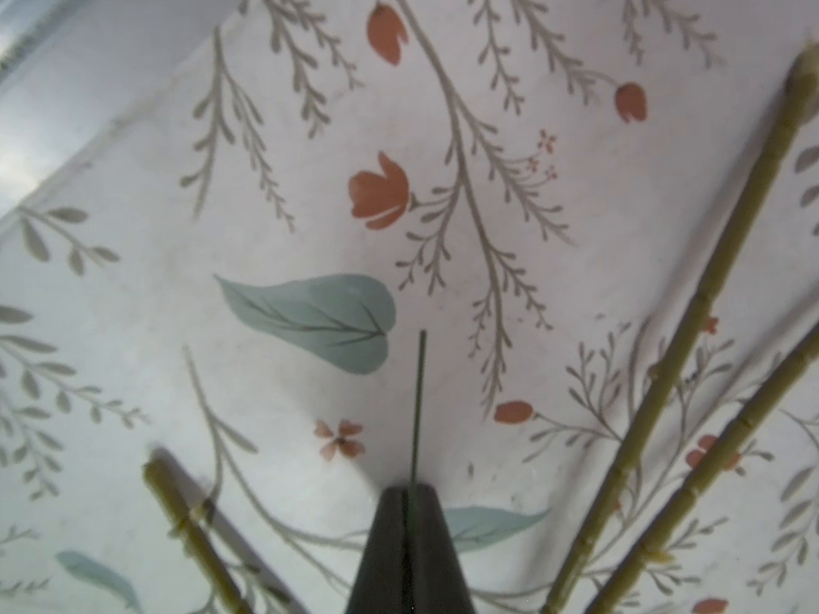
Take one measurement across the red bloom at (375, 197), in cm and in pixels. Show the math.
Physical size ~ 1.2 cm
Endpoints: (356, 216), (403, 170)
Size in pixels = sqrt((403 - 356)**2 + (216 - 170)**2) = 66 px
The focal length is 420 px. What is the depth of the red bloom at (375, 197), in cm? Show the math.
Distance from the camera = focal length * physical size / size in pixels = 420 * 1.2 / 66 = 7.6 cm
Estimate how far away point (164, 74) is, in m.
0.070
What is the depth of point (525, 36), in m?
0.072
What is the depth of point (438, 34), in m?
0.071
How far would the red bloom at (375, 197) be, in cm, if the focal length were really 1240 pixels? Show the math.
Distance from the camera = focal length * physical size / size in pixels = 1240 * 1.2 / 66 = 22.5 cm
